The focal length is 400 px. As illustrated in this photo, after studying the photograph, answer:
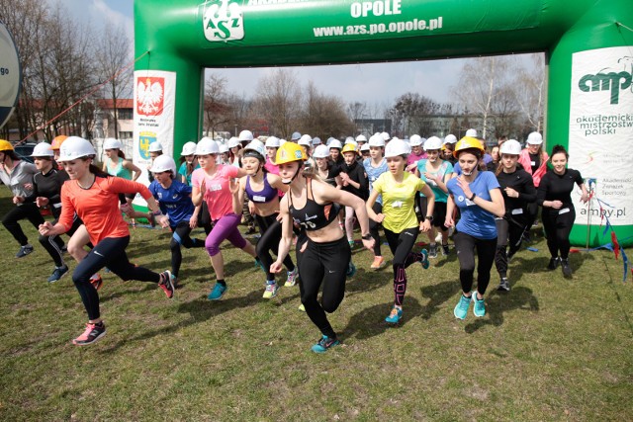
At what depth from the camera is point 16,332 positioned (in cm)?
456

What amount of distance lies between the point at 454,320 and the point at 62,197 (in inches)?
182

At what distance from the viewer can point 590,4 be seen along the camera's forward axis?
7301 mm

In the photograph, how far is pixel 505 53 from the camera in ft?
27.3

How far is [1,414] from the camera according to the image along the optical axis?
3156mm

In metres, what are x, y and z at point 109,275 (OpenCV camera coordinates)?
(-3.36, 1.04, 6.54)

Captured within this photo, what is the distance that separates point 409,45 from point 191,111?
17.6 feet

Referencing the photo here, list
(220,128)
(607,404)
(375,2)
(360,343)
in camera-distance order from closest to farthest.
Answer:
1. (607,404)
2. (360,343)
3. (375,2)
4. (220,128)

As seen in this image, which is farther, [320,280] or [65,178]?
[65,178]

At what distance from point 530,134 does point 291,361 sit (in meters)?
6.61

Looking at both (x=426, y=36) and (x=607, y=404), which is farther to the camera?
(x=426, y=36)

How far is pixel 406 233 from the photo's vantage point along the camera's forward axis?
196 inches

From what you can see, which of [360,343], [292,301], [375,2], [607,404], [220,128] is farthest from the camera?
[220,128]

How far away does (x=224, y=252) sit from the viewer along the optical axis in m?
7.92

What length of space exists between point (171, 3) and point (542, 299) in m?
9.61

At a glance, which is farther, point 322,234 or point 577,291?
point 577,291

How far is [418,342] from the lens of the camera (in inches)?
169

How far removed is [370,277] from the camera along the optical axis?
6410mm

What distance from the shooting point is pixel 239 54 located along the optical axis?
367 inches

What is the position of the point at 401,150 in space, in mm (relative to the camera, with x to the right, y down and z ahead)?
(1003, -716, 4777)

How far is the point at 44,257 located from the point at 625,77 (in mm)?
11173

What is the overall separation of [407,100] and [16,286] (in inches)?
1670

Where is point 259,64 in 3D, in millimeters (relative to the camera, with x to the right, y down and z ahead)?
(-1357, -3493, 9609)
